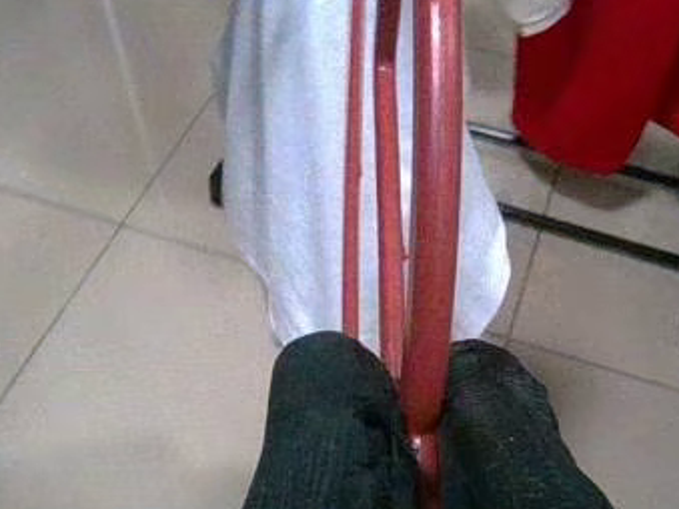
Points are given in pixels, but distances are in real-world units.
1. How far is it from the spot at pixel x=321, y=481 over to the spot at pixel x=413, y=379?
0.018 m.
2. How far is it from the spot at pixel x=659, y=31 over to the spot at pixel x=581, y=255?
0.331 m.
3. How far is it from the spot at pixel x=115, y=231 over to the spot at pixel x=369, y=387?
1.068 m.
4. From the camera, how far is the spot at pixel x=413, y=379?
0.079 m.
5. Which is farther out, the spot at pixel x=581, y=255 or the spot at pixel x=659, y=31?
The spot at pixel x=581, y=255.
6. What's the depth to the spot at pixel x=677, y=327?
0.961 m.
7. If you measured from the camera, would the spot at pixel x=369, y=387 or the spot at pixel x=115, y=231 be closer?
The spot at pixel x=369, y=387.
